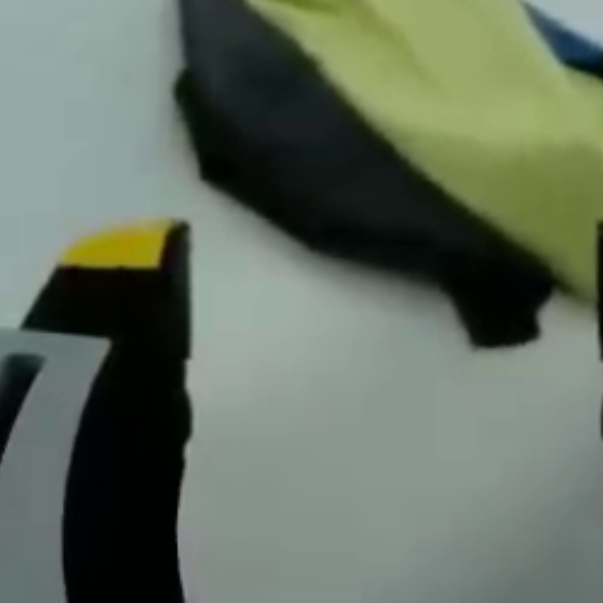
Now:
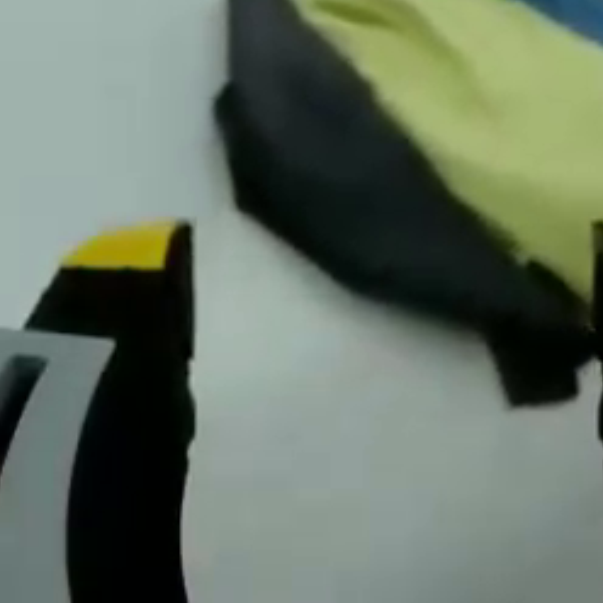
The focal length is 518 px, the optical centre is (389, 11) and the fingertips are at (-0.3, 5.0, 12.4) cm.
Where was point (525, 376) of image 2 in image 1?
[485, 320]
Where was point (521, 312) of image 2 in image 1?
[478, 260]
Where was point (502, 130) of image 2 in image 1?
[447, 98]
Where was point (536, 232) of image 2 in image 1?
[489, 190]
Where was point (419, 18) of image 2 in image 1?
[360, 1]
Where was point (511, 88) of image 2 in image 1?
[454, 61]
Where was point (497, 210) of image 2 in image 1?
[448, 172]
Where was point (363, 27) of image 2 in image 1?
[307, 12]
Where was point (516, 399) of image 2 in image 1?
[479, 342]
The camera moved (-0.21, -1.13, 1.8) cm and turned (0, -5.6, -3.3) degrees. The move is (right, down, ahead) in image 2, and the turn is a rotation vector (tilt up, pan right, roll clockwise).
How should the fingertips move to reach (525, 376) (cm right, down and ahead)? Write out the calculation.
In image 1: (485, 320)
Lens distortion: too large to triangulate
Depth ≈ 16.7 cm
Right of the camera ≈ 5.6 cm
Down from the camera ≈ 14.9 cm
From the fingertips = (right, down, depth) − fingertips = (5.6, 14.9, 16.7) − (-0.3, 5.0, 12.4) = (5.9, 9.9, 4.3) cm
Between the fingers? no
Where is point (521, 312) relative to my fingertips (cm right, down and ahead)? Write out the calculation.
In image 1: (478, 260)
Lens distortion: too large to triangulate
Depth ≈ 17.3 cm
Right of the camera ≈ 5.2 cm
Down from the camera ≈ 11.8 cm
From the fingertips = (right, down, depth) − fingertips = (5.2, 11.8, 17.3) − (-0.3, 5.0, 12.4) = (5.5, 6.8, 4.9) cm
Between the fingers? no
